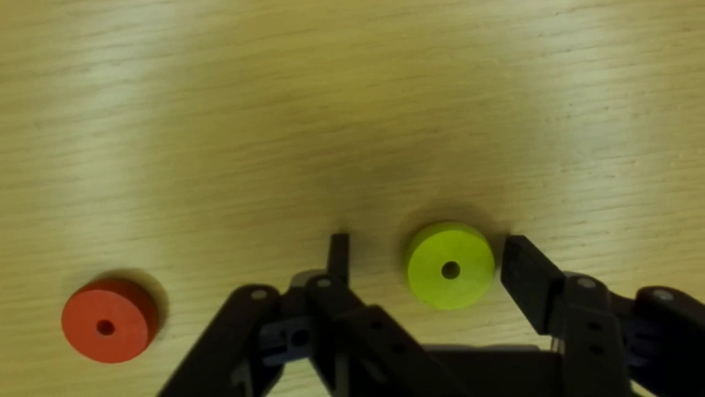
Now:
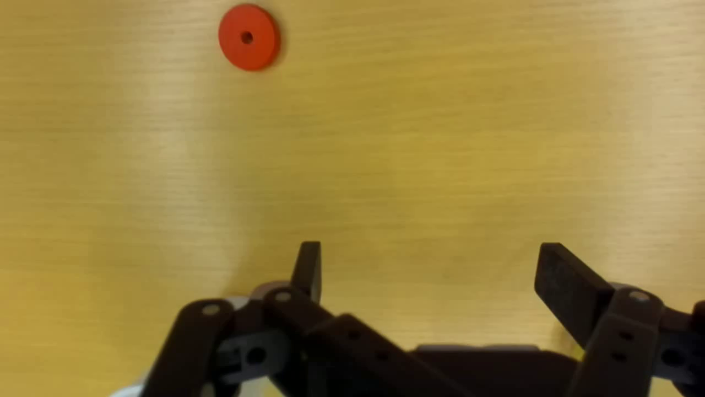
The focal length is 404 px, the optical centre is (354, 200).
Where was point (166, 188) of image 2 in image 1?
out of view
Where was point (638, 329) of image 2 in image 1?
on the gripper
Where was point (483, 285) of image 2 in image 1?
out of view
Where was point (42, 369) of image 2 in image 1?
out of view
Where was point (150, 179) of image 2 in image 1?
out of view
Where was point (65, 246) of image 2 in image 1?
out of view
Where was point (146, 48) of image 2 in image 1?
out of view
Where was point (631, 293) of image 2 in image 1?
on the gripper
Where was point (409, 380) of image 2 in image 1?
on the gripper
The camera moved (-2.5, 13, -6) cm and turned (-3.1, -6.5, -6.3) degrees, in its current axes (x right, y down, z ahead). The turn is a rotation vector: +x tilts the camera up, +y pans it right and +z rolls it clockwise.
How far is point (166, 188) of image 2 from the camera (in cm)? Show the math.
Same point in image 1: out of view, so can't triangulate
Depth: about 29.4 cm
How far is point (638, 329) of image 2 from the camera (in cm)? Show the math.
Same point in image 1: it moves with the camera, so can't triangulate
Depth: about 9.3 cm
